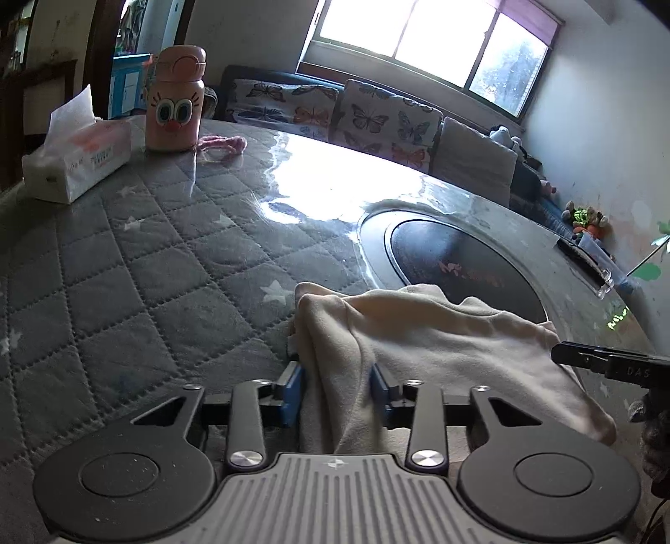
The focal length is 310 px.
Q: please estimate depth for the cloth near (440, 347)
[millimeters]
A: 199 mm.
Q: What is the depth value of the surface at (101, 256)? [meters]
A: 0.193 m.
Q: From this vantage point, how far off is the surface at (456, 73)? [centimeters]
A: 213.0 cm.
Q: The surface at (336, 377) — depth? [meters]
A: 0.152 m.
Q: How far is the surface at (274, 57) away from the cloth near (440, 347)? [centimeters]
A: 205.1 cm.
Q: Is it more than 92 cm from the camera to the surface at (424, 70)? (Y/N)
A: Y.
